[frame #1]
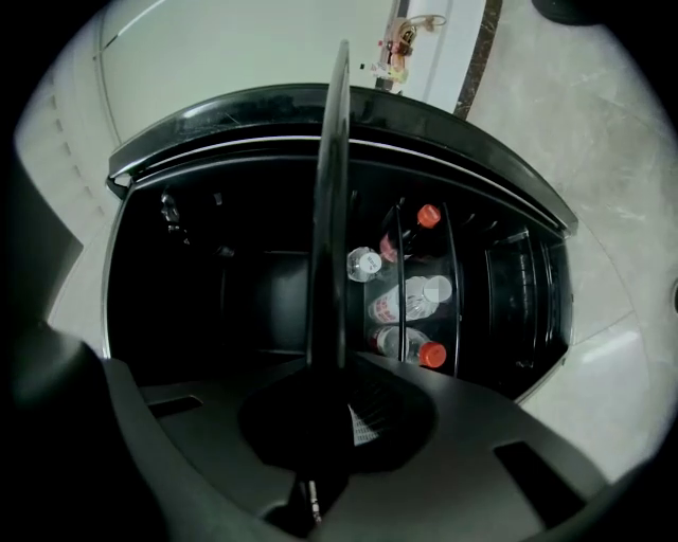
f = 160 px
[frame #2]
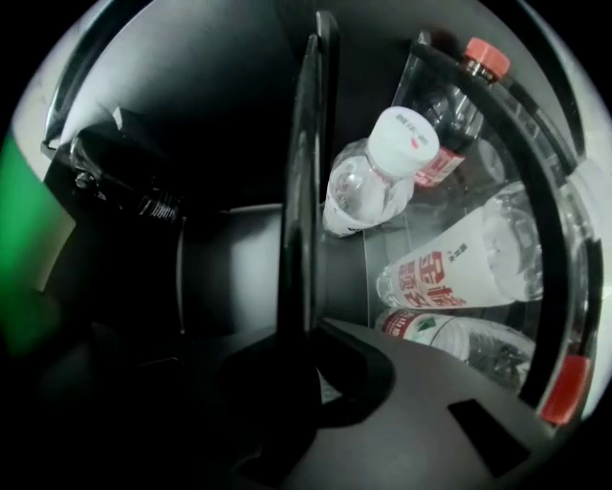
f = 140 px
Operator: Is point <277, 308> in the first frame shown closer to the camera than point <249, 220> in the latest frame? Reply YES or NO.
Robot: NO.
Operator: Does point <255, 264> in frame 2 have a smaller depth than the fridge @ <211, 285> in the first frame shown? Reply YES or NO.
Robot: YES.
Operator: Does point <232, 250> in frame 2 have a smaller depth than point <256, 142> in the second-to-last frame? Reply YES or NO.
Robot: NO.
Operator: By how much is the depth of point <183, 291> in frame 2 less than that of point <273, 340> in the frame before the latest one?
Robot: 13.5 centimetres.
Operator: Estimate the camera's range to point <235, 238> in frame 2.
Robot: 27.5 centimetres.
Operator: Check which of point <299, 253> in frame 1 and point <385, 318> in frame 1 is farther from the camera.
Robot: Point <299, 253> in frame 1.
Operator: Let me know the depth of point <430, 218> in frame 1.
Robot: 18.6 centimetres.
